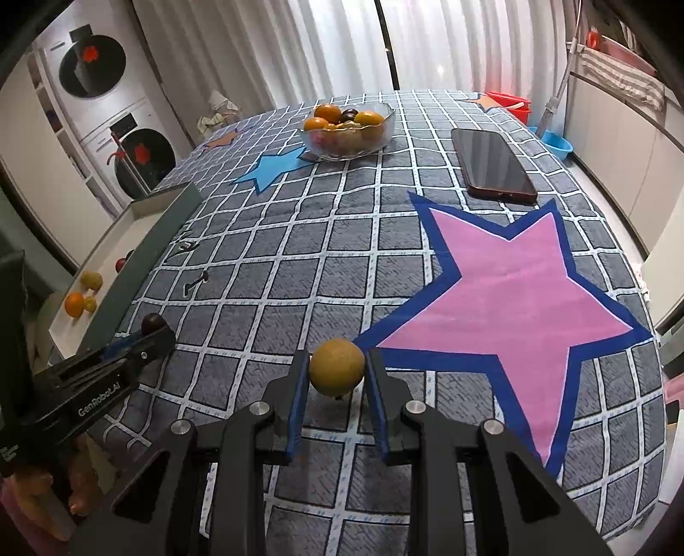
- For the surface at 135,342 and the surface at 284,495, whose distance to the camera is larger? Format: JSON
- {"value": "surface at 135,342"}
- Give an estimate of the distance between the surface at 296,124 and the surface at 458,222. I need it in inches. Format: JSON
- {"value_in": 16.3}
- Is the surface at 140,132 nearer to the camera than the surface at 201,410, or the other way round? Format: JSON
- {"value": "surface at 201,410"}
- Compute the norm of the vector from the surface at 140,132 to the surface at 119,352. I need it in inches. Format: JSON
- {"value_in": 67.1}
